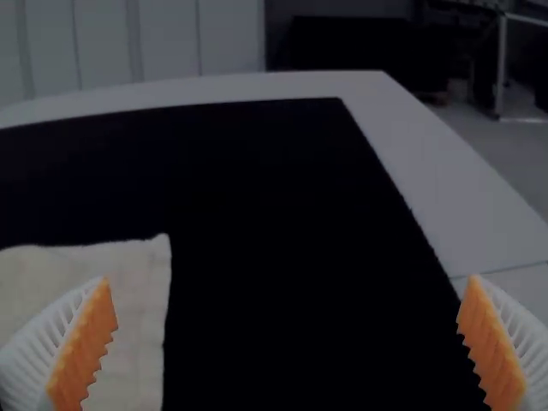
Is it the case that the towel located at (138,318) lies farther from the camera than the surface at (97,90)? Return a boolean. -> false
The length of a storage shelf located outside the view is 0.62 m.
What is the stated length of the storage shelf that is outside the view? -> 0.62 m
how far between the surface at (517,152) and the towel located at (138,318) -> 2.95 m
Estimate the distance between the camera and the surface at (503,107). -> 3.56 m
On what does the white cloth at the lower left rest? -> The white cloth rests on a black surface.
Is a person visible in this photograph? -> No, there is no person visible in this photograph.
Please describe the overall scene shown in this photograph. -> The photograph shows a pale table whose top is largely covered by a black area, with a piece of white fabric at the lower left. Two white, ribbed gripper fingers with orange serrated pads appear at the lower left and lower right. The room is dimly lit, with a pale panelled surface and dark objects in the background.
